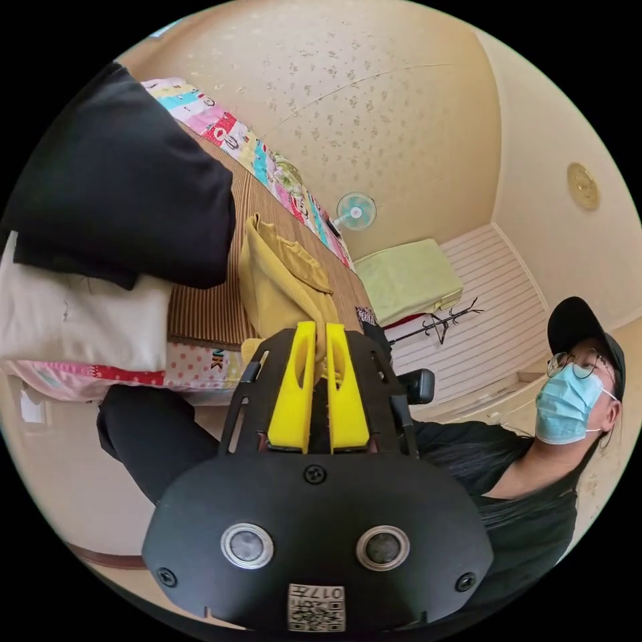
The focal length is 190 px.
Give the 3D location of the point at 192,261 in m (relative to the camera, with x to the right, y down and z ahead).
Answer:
(-0.139, -0.071, 0.165)

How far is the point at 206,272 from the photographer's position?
0.183 meters

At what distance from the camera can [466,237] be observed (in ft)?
7.640

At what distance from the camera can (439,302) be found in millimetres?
2324

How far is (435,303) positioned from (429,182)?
156.2cm

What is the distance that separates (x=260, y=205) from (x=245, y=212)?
16.3 centimetres

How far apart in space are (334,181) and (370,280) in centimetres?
142.6

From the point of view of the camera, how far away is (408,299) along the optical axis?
91.76 inches

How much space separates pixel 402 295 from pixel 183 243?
253.6 cm

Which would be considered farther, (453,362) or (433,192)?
(453,362)

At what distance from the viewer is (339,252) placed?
5.004 feet

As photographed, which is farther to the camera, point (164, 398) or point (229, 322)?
point (229, 322)

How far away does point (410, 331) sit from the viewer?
8.647 feet

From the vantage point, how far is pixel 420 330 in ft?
8.177

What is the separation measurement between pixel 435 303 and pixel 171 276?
109.58 inches

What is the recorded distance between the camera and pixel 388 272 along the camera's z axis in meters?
2.479

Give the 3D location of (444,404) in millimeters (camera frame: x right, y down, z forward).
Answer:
(1810, 1142, 2342)

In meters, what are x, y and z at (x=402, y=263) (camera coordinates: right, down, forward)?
(1.105, -0.909, 2.426)

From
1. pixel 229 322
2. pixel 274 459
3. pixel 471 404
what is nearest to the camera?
pixel 274 459

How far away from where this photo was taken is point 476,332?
2172 millimetres

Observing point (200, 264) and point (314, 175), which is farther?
point (314, 175)

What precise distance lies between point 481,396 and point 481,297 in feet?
4.639

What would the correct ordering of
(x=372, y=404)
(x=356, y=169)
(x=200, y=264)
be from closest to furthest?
1. (x=372, y=404)
2. (x=200, y=264)
3. (x=356, y=169)
